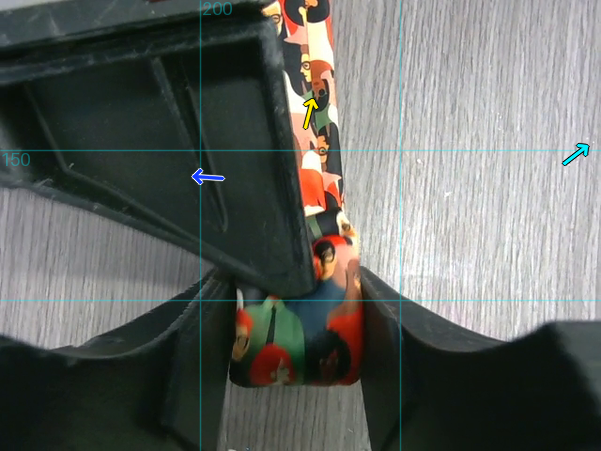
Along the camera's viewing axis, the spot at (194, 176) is 0.089 meters out.
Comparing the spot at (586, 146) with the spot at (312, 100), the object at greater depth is the spot at (586, 146).
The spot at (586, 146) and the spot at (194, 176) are 0.167 meters apart.
